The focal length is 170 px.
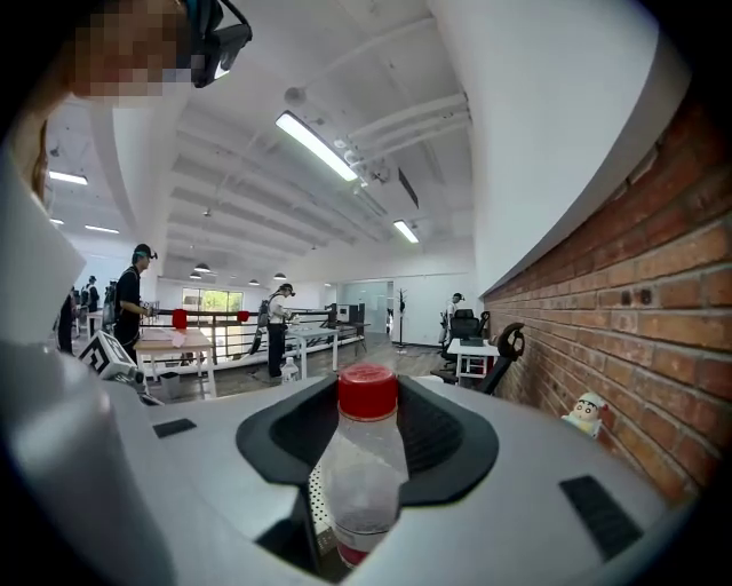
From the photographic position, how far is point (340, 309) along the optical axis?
14.797 ft

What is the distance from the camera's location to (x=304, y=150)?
2.092 metres

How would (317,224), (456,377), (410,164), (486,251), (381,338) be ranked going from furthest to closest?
(381,338) → (317,224) → (410,164) → (486,251) → (456,377)

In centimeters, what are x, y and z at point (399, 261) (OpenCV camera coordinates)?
(103.8, -99.1, 548.1)

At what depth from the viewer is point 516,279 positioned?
1.174 meters

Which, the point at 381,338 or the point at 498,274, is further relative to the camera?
the point at 381,338

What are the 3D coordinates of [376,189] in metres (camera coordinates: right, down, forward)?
(0.127, -1.428, 2.189)

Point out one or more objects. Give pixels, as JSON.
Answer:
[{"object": "bottle", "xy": [367, 458]}]

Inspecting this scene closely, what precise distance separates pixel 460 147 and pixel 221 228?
6.312m

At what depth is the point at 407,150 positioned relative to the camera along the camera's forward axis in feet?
6.350

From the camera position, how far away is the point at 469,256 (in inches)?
172.36

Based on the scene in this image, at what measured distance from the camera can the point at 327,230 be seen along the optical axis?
5106mm

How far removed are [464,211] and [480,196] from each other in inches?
65.90

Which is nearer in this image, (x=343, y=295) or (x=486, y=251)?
(x=486, y=251)

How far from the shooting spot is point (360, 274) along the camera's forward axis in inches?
238.68

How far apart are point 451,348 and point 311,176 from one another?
3489 mm

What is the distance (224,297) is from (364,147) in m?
6.386

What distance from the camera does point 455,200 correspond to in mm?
2846
